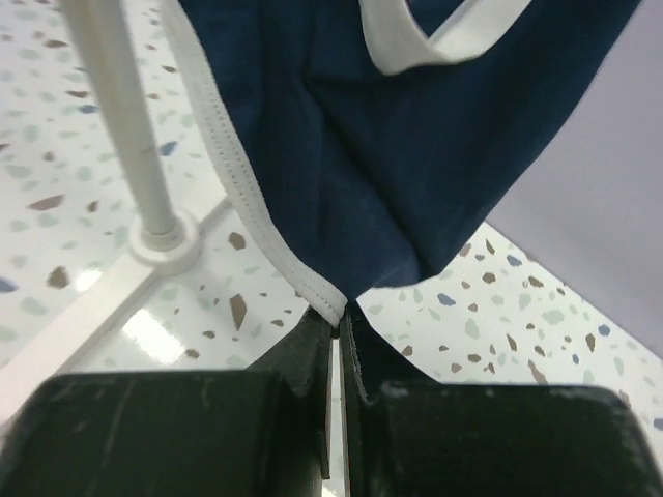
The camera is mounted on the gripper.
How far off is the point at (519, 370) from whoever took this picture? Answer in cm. approx. 39.4 centimetres
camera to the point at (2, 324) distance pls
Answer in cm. approx. 30.7 centimetres
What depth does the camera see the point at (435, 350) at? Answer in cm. approx. 38.2 centimetres
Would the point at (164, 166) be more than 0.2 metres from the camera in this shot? yes
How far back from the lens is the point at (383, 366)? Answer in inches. approx. 3.2 inches
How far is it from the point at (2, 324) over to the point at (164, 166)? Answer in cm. approx. 18.7 centimetres
